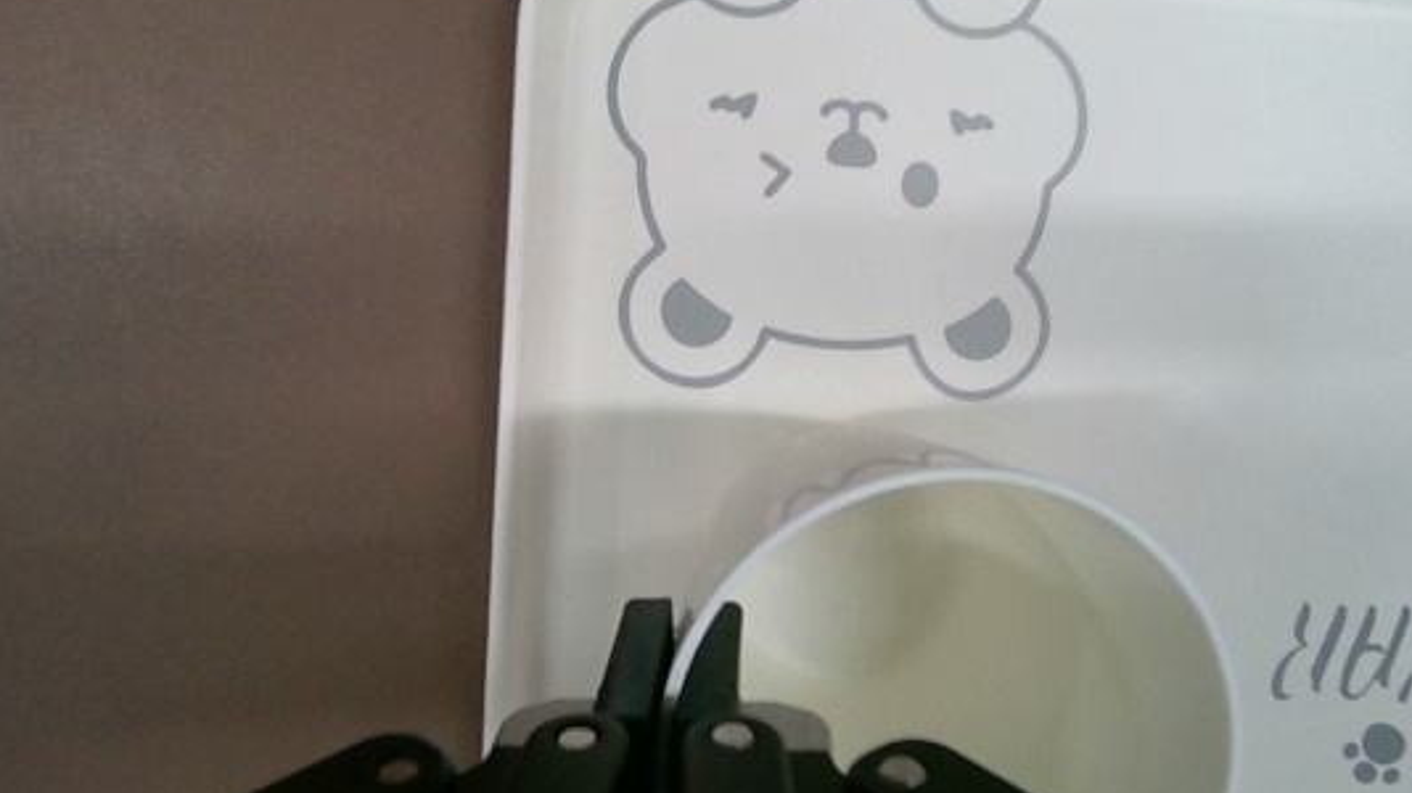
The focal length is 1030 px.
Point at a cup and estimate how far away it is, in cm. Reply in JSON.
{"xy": [937, 596], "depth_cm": 21.9}
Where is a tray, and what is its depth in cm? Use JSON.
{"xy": [1196, 231], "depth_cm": 23.0}
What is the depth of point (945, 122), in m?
0.222
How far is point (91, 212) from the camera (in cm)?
20.6
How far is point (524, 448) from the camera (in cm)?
21.4
